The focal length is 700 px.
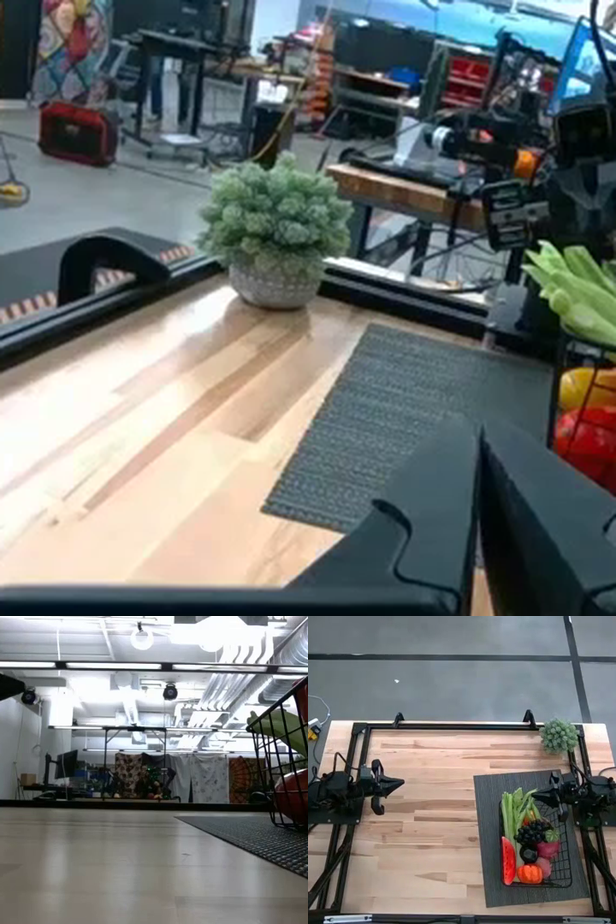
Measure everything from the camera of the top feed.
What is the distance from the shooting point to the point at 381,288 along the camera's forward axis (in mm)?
823

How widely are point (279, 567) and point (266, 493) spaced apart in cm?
6.5

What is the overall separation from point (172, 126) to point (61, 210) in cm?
191.7

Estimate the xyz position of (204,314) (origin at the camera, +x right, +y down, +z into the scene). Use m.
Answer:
(-0.095, 0.007, 0.689)

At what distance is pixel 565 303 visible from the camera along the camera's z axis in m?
0.452

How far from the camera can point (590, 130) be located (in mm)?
579

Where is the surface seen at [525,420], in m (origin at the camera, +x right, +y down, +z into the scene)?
(0.184, 0.095, 0.567)

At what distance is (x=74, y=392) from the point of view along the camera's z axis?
50.9 centimetres

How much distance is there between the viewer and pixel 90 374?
0.536 meters

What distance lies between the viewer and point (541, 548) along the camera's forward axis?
0.067 m

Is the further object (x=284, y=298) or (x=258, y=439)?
(x=284, y=298)

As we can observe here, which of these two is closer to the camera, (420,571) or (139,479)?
(420,571)

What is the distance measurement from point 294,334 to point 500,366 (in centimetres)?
20.5

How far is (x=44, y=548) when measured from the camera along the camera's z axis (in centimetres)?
36.1

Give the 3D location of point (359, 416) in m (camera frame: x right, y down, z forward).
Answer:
(0.041, 0.083, 0.535)

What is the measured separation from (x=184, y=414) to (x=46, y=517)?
13.6 cm

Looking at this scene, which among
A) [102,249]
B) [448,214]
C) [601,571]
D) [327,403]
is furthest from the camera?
[448,214]

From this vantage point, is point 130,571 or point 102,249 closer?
point 130,571

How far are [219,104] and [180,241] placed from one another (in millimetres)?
2165

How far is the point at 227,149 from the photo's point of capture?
19.138 feet

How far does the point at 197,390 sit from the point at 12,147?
533.6 centimetres

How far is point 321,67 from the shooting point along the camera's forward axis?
520.3 cm

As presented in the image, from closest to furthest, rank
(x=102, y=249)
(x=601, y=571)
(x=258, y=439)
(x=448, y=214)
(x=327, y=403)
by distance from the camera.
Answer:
(x=601, y=571) < (x=258, y=439) < (x=327, y=403) < (x=102, y=249) < (x=448, y=214)
